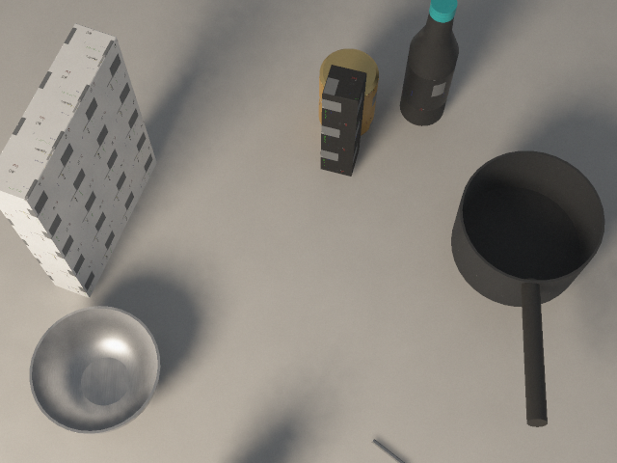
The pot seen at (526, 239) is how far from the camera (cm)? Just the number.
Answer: 121.7
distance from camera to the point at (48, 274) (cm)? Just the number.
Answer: 115.9
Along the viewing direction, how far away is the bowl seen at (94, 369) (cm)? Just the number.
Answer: 115.2
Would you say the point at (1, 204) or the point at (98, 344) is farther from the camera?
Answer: point at (98, 344)
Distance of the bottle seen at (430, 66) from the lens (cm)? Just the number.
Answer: 115.4
